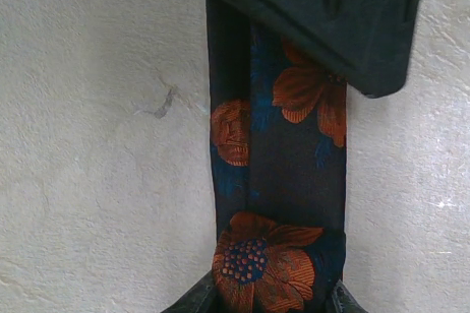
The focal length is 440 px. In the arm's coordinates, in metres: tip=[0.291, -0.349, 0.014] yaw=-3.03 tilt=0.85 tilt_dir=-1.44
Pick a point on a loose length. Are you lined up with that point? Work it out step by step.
Loose length: at (277, 164)
Where the gripper would land if it went straight down: (275, 278)
Offset right in the image ~ 0.000 m
Offset up in the image ~ 0.038 m
Image right, in the arm's axes = (cos(yaw), sin(yaw)) = (cos(-3.03), sin(-3.03)) = (-0.994, -0.111)
Image up, in the arm's axes = (-sin(yaw), cos(yaw)) = (0.111, -0.994)
Move = offset right * image right + offset up * image up = 0.000 * (-0.994, -0.111) + 0.038 * (0.111, -0.994) = (0.004, -0.038) m
Goal = tip + move = (0.291, -0.349) + (0.004, -0.038) = (0.295, -0.387) m
Length of the move = sqrt(0.004**2 + (-0.038)**2) = 0.038 m
Lined up (within 0.02 m)? 0.038 >= 0.02, so no
